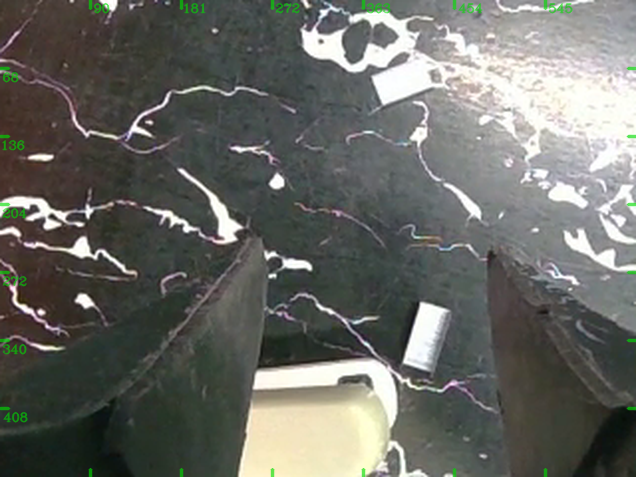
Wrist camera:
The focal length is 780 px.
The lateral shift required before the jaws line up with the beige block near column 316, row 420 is 19 millimetres left.
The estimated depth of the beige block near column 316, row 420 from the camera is 249 millimetres.
